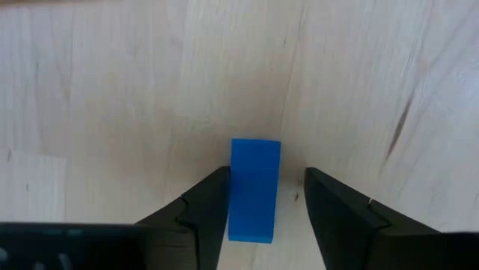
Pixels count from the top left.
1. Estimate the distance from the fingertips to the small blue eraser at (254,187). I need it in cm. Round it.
Straight-line range from the fingertips to the small blue eraser at (254,187): 2 cm.
